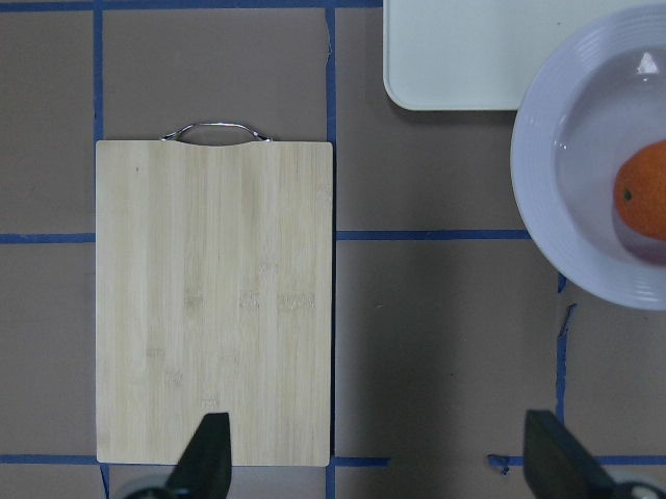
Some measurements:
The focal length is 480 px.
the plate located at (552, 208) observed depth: 37 centimeters
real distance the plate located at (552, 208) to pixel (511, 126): 16 centimeters
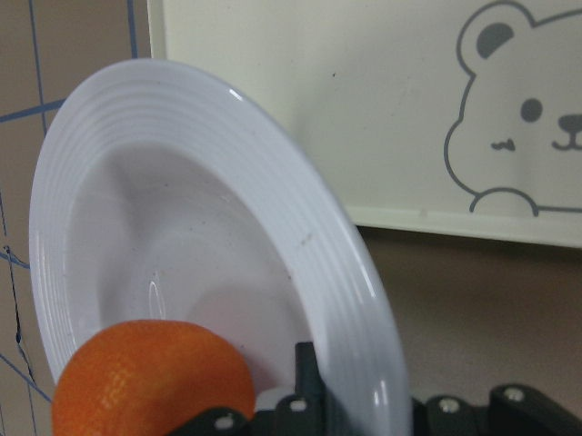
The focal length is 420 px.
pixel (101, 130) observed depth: 17 centimeters
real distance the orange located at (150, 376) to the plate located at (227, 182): 7 centimeters
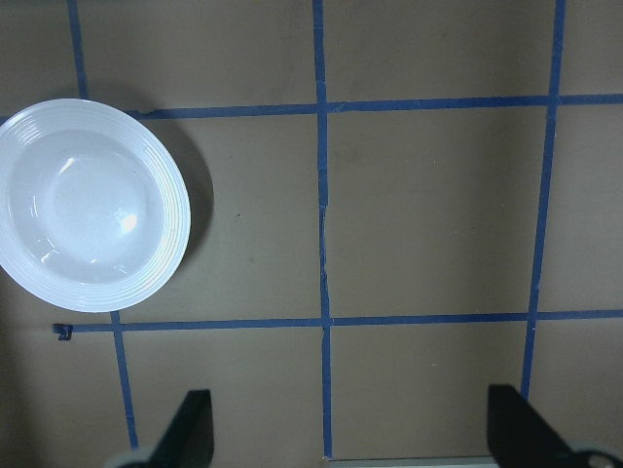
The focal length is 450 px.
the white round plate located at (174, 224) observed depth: 47 centimeters
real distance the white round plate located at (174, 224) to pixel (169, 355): 17 centimeters
